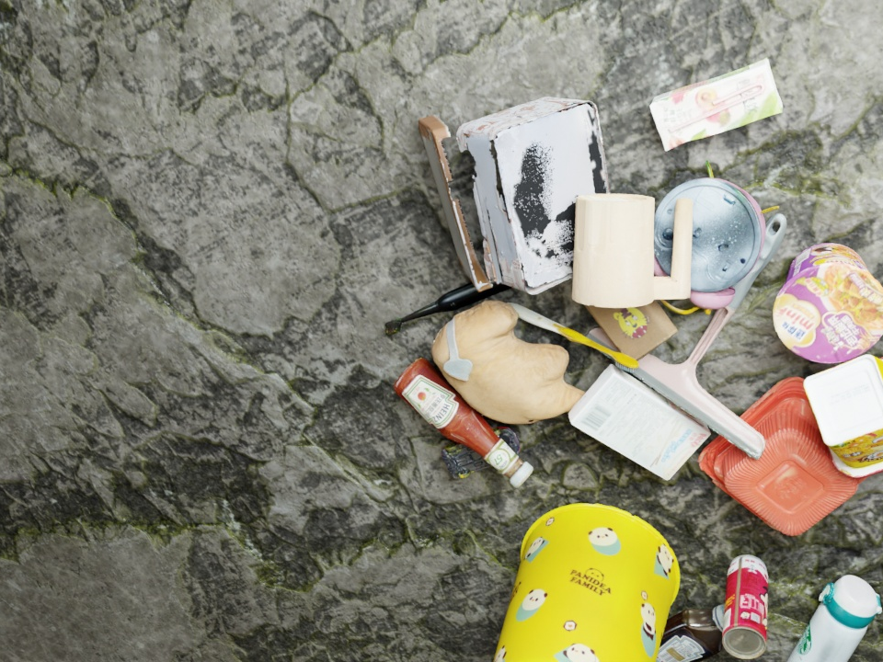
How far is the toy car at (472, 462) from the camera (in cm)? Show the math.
Edges: (445, 465), (517, 433)
Real size ≈ 10.5 cm
Apparent size = √((517 − 445)² + (465 − 433)²) = 79 px
Focal length ≈ 840 px
Depth = focal length × real size ÷ apparent size = 840 × 10.5 ÷ 79 = 111.6 cm
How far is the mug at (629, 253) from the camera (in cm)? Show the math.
Edges: (574, 248), (692, 248)
Real size ≈ 11.9 cm
Apparent size = 692 − 574 = 118 px
Depth = focal length × real size ÷ apparent size = 840 × 11.9 ÷ 118 = 84.7 cm
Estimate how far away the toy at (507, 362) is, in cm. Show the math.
Edges: (453, 317), (567, 412)
Real size ≈ 18.1 cm
Apparent size = √((567 − 453)² + (412 − 317)²) = 148 px
Depth = focal length × real size ÷ apparent size = 840 × 18.1 ÷ 148 = 102.7 cm
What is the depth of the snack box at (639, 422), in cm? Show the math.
Edges: (586, 390), (691, 456)
Real size ≈ 14.9 cm
Apparent size = √((691 − 586)² + (456 − 390)²) = 124 px
Depth = focal length × real size ÷ apparent size = 840 × 14.9 ÷ 124 = 100.9 cm
